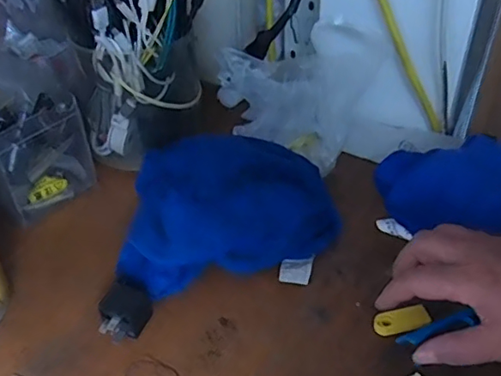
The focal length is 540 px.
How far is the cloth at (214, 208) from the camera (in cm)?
46.6
